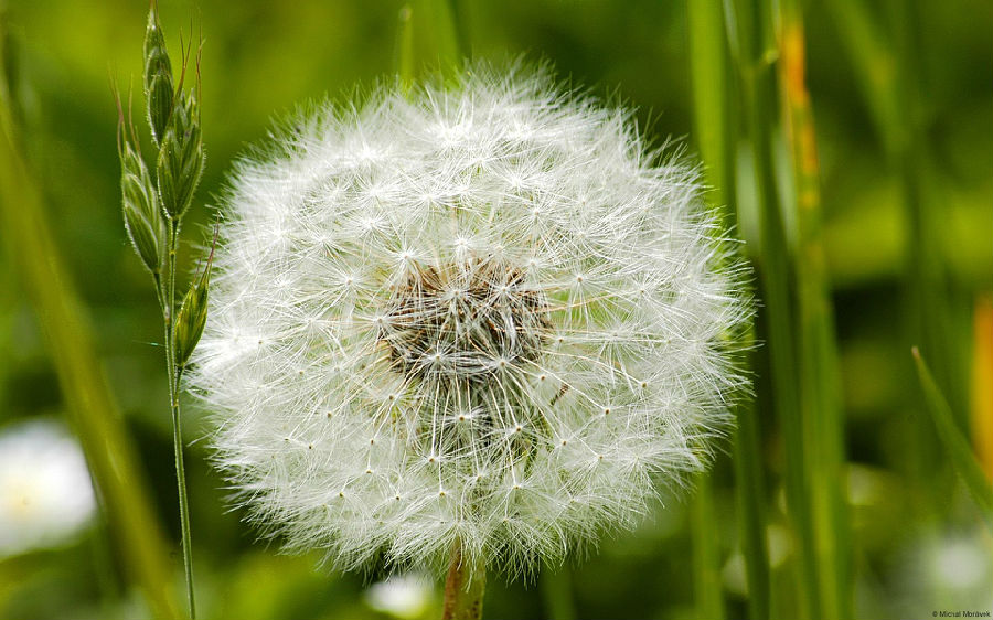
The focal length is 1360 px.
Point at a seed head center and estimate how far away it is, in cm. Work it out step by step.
Position in the image: (465, 320)
Endpoints: (378, 327), (546, 313)
Apparent size = sqrt((546 - 378)^2 + (327 - 313)^2) = 169 px
True size: about 1.4 cm
Distance = focal length * true size / apparent size = 1360 * 1.4 / 169 = 11.3 cm
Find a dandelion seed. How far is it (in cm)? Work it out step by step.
Position in the image: (465, 327)
Endpoints: (191, 380), (738, 274)
Apparent size = sqrt((738 - 191)^2 + (380 - 274)^2) = 557 px
True size: about 4.8 cm
Distance = focal length * true size / apparent size = 1360 * 4.8 / 557 = 11.7 cm
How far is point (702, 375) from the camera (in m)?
0.114
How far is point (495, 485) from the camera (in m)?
0.110
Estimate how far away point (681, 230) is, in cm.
11.9
